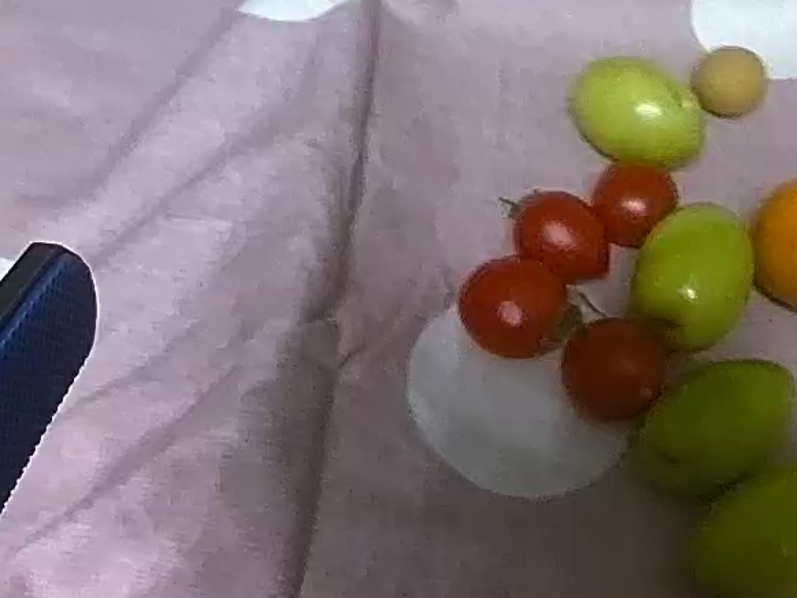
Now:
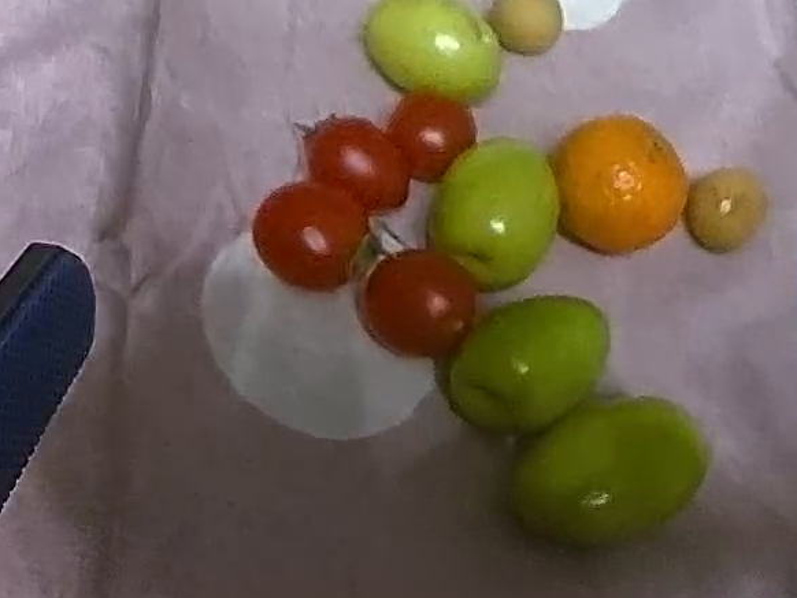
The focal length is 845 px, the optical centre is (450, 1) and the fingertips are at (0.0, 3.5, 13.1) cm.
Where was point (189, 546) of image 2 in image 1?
[374, 591]
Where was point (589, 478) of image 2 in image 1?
[763, 537]
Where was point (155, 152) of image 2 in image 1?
[367, 234]
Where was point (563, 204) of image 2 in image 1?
[758, 265]
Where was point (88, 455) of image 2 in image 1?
[288, 509]
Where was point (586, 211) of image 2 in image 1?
[781, 271]
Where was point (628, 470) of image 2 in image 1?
out of view
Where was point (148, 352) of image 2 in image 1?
[352, 418]
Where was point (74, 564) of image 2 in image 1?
out of view
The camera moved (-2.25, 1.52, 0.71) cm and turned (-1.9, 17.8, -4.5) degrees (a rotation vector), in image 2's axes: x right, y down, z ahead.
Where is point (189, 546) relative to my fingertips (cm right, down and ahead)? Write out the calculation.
Same point in image 1: (374, 591)
Lens distortion: too large to triangulate
Depth by eye ≈ 14.7 cm
Right of the camera ≈ -5.6 cm
Down from the camera ≈ 11.7 cm
From the fingertips = (right, down, depth) - fingertips = (-5.6, 11.7, 14.7) - (0.0, 3.5, 13.1) = (-5.6, 8.2, 1.6) cm
Between the fingers? no
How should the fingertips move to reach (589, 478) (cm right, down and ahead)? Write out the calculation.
Same point in image 1: (763, 537)
Lens distortion: too large to triangulate
Depth by eye ≈ 16.9 cm
Right of the camera ≈ 3.2 cm
Down from the camera ≈ 10.9 cm
From the fingertips = (right, down, depth) - fingertips = (3.2, 10.9, 16.9) - (0.0, 3.5, 13.1) = (3.2, 7.4, 3.8) cm
Between the fingers? no
